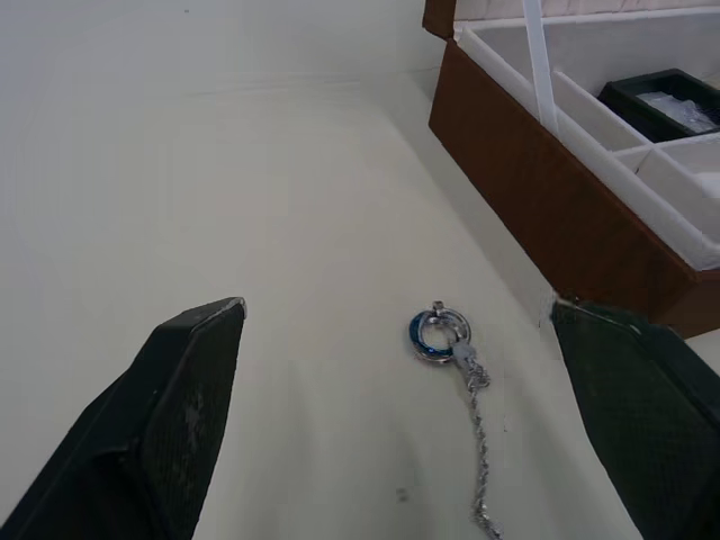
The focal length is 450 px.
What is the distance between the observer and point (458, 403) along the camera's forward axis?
157mm

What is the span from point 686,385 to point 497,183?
0.530ft

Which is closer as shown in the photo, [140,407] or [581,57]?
[140,407]

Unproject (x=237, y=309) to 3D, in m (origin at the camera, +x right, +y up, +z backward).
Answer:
(-0.028, -0.009, -0.099)

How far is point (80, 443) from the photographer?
57 mm

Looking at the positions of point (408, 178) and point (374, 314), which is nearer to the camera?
point (374, 314)

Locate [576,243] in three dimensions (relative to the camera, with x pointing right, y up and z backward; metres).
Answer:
(0.083, 0.011, -0.171)

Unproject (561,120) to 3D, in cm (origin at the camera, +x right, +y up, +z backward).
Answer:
(7.7, 5.8, -16.9)

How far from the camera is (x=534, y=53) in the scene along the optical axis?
173 millimetres

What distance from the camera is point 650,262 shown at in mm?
142

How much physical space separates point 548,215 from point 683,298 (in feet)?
0.201

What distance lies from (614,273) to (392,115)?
0.175 m

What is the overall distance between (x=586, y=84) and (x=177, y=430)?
289 mm

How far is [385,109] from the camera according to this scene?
0.285 metres

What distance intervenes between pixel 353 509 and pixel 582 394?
78mm

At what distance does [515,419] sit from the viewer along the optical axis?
15.5 cm

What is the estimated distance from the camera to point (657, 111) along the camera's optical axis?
0.819 feet

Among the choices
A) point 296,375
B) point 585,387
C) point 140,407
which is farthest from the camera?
point 296,375

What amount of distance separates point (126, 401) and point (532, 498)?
0.416 feet

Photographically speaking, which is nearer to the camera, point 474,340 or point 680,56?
point 474,340

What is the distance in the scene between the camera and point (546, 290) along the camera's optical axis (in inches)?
7.58

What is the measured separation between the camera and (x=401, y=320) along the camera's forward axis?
17.9 centimetres

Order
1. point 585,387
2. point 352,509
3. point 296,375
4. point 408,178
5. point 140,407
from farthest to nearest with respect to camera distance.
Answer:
point 408,178, point 296,375, point 352,509, point 585,387, point 140,407
